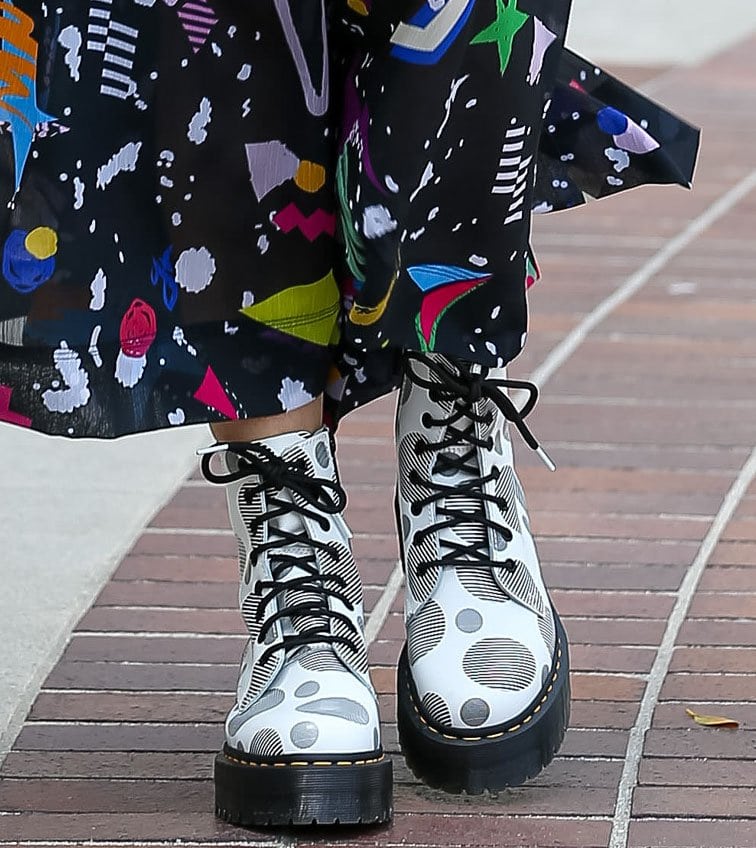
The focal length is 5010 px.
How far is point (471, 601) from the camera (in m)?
3.258
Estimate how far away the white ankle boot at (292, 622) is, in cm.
322.2
